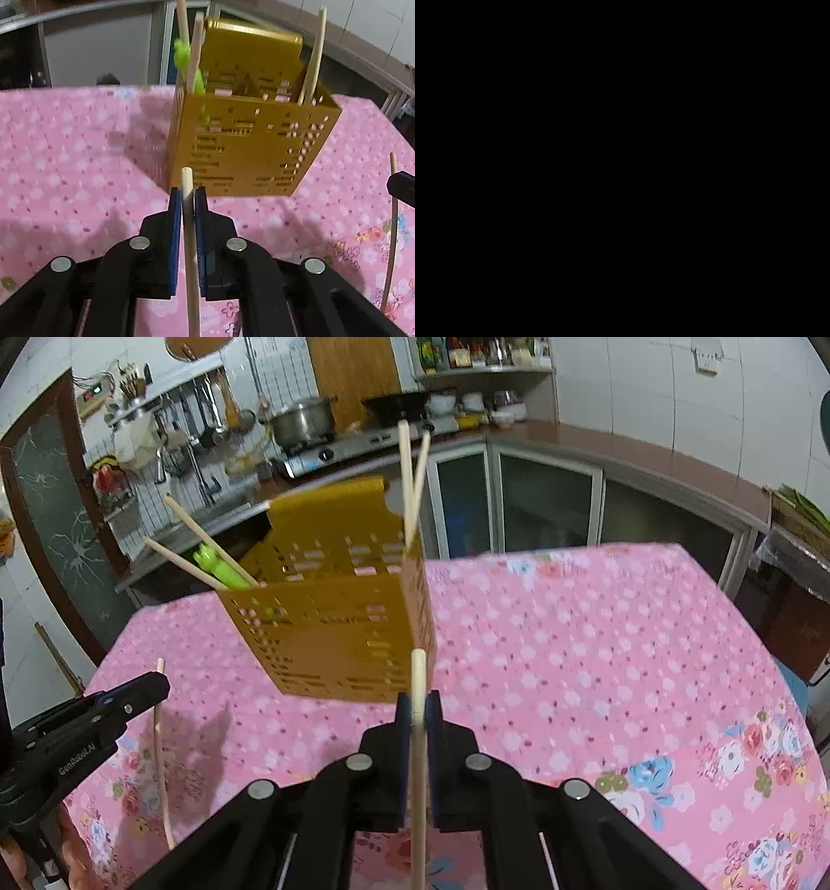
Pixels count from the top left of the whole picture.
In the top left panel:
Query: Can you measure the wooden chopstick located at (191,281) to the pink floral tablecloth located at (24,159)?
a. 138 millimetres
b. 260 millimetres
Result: b.
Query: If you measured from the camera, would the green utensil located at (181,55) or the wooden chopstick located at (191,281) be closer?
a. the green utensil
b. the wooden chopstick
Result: b.
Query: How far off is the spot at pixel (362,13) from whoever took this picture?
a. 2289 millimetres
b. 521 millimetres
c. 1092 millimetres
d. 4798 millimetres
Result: c.
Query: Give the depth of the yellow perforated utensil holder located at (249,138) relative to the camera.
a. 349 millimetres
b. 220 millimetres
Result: b.
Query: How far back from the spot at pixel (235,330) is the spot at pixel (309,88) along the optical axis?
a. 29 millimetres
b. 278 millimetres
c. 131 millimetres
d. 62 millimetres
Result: d.
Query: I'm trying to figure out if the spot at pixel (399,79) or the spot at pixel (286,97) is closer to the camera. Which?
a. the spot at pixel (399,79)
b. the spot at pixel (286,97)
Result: b.
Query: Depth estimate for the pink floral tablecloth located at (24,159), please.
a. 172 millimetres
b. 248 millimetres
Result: b.
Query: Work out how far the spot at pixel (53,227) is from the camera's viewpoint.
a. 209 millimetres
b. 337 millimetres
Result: a.
